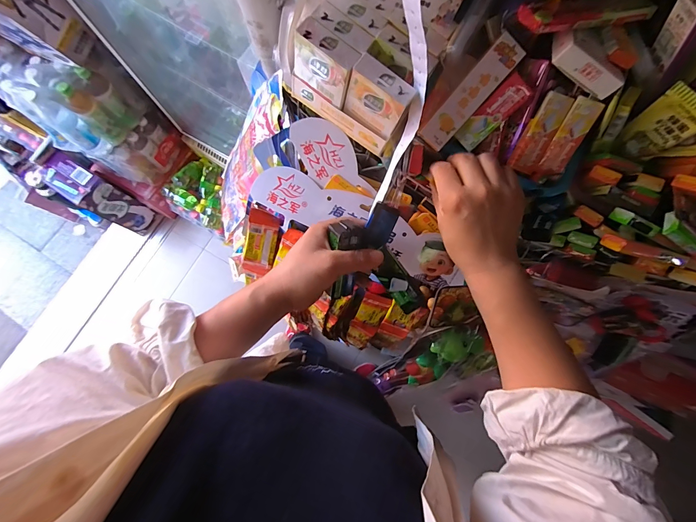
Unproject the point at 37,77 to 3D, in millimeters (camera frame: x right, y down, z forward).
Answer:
(-769, -455, 806)

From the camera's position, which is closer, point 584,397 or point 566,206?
point 584,397

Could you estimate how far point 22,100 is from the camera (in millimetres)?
818

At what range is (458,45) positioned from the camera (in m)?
0.315

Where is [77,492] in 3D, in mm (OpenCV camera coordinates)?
(-136, 117, 163)

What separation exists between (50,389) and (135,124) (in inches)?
39.46

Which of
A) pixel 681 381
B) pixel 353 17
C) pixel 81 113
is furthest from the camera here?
pixel 81 113

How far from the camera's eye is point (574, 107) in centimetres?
32.7

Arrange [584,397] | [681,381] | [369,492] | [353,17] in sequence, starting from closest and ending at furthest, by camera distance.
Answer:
[369,492], [584,397], [353,17], [681,381]

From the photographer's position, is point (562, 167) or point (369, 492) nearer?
point (369, 492)

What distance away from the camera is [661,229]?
13.12 inches

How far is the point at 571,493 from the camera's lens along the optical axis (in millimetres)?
243

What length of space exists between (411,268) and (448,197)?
0.140m

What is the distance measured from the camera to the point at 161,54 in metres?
0.932

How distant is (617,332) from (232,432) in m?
0.465

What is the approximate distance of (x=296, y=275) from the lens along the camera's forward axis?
311 millimetres

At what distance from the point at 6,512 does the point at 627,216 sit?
1.662 ft

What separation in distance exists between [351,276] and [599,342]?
0.364 metres

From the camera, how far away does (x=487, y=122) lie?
345 mm

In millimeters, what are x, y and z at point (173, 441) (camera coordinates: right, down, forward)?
(-115, 119, 213)

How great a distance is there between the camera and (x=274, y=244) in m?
0.451

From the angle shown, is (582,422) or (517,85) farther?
(517,85)

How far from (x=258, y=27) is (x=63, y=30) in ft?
2.104
